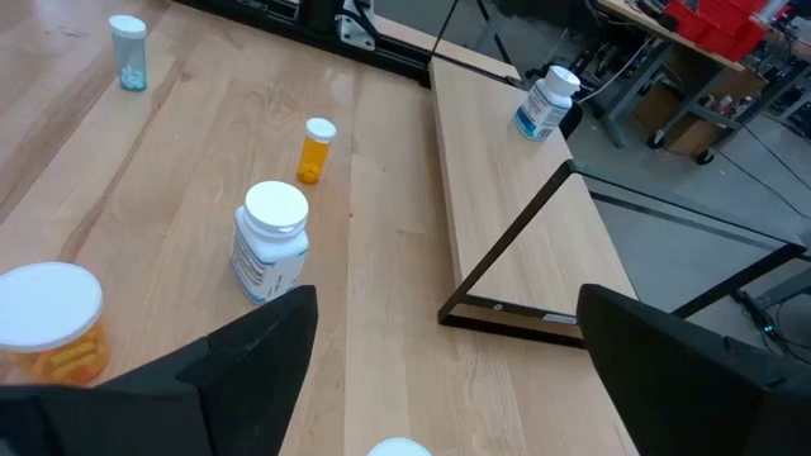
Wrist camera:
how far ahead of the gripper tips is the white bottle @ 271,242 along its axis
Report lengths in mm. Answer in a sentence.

Along where the gripper points, the separation between its tips and the white bottle @ 271,242 is 140 mm.

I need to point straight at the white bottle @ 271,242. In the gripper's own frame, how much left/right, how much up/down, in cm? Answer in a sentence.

The sideways and vertical offset from the gripper's axis to the white bottle @ 271,242 is 9.5 cm to the left and 4.1 cm down.

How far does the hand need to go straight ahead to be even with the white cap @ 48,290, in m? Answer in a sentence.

The remaining forward travel before the fingers are even with the white cap @ 48,290 is 0.074 m.

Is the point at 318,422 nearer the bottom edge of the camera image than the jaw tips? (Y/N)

Y.

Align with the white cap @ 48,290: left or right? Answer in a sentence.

Compared with the jaws, the white cap @ 48,290 is off to the left.

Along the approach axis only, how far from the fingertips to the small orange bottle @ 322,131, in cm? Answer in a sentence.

Moving straight along its axis, the tool tip reaches the level of the small orange bottle @ 322,131 after 26.6 cm.

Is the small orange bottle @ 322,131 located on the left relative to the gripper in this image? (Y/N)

Y.

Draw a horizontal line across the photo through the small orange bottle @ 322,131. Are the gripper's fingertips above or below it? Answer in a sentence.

In the photo, the gripper's fingertips are below the small orange bottle @ 322,131.

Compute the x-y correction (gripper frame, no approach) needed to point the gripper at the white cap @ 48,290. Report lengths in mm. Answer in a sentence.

The sideways and vertical offset from the gripper's axis to the white cap @ 48,290 is 181 mm to the left and 39 mm down.

